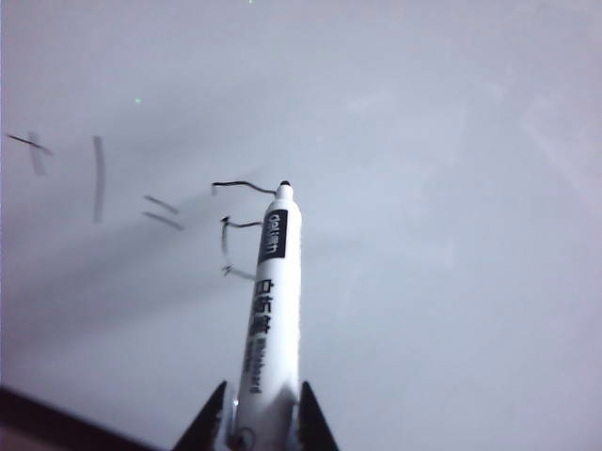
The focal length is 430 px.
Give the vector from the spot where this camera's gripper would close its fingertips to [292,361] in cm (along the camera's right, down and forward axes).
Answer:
(0.5, -0.2, 1.4)

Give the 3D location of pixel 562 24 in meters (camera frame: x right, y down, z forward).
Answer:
(0.117, -0.091, 0.195)

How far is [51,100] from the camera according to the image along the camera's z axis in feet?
0.946

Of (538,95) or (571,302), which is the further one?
(571,302)

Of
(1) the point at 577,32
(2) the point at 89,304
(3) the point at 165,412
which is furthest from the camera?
(3) the point at 165,412

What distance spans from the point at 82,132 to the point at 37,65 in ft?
0.158

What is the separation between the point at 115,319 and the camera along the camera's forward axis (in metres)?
0.386

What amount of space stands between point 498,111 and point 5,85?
12.39 inches

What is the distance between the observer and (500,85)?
214 millimetres

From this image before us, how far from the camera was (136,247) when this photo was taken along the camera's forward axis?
0.335 m

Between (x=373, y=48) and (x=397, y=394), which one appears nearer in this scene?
(x=373, y=48)

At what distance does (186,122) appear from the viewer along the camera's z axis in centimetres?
27.0

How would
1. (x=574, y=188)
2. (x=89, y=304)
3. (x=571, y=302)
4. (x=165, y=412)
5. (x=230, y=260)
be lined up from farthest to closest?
(x=165, y=412) > (x=89, y=304) > (x=230, y=260) > (x=571, y=302) > (x=574, y=188)

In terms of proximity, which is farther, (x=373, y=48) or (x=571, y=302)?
(x=571, y=302)

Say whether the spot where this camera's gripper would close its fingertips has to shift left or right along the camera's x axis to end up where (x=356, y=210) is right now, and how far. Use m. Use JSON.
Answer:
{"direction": "right", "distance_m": 0.041}

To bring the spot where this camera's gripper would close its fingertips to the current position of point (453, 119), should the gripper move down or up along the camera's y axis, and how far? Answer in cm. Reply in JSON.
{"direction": "up", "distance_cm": 9.3}

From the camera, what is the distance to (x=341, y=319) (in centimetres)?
31.7

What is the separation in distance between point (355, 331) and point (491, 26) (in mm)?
215

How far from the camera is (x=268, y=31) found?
23.1 cm

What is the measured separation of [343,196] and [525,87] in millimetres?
113

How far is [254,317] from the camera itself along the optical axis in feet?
0.395

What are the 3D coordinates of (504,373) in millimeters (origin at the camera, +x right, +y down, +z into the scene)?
(139, 105, 301)

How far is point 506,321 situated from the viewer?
0.280m

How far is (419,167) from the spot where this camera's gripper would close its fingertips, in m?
0.181

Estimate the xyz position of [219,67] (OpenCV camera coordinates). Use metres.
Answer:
(-0.050, -0.091, 0.248)

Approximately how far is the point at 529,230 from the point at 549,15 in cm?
11.3

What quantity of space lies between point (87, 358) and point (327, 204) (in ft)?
1.034
